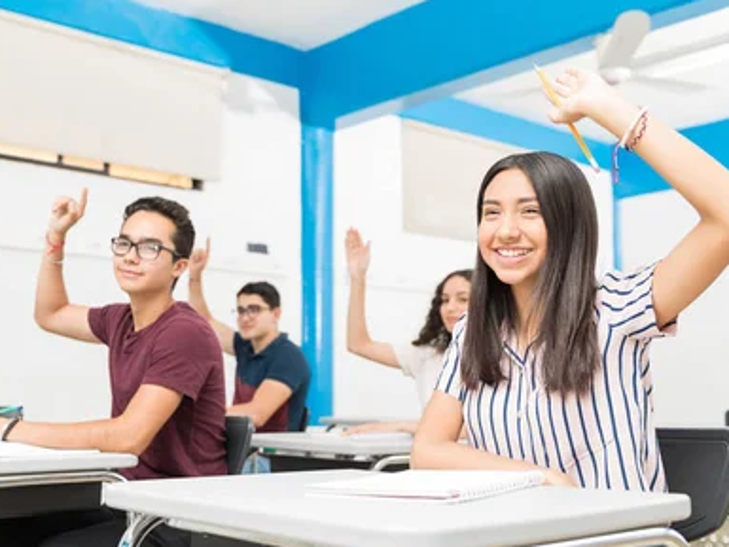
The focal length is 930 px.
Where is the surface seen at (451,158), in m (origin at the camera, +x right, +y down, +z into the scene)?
(0.61, -0.81, 6.57)

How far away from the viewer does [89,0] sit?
4.78m

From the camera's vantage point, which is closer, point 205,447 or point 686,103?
point 205,447

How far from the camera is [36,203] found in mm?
4495

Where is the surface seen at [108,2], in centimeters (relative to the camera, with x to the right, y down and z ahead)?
(-135, -143, 485)

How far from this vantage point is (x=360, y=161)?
6.03 m

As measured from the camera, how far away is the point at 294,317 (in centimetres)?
553

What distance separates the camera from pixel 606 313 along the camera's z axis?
1.36 meters

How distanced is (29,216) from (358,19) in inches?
85.5

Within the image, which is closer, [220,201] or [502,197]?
[502,197]

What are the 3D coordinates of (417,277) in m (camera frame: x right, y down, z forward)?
(0.36, 0.03, 6.31)

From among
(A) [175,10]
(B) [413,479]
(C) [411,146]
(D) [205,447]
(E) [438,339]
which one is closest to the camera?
(B) [413,479]

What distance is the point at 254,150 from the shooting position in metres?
5.48

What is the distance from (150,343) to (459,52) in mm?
3263

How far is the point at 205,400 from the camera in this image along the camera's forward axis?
2005mm

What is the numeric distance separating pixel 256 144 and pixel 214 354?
11.9 ft

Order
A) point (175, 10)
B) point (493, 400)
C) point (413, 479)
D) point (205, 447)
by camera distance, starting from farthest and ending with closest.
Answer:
point (175, 10) > point (205, 447) > point (493, 400) > point (413, 479)

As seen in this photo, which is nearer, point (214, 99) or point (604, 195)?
point (214, 99)

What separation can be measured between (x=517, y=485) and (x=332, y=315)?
4.59 meters

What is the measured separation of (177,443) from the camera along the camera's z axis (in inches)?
76.8

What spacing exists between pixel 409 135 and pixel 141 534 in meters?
5.34

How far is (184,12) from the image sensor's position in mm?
5153

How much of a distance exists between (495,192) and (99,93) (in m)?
3.76
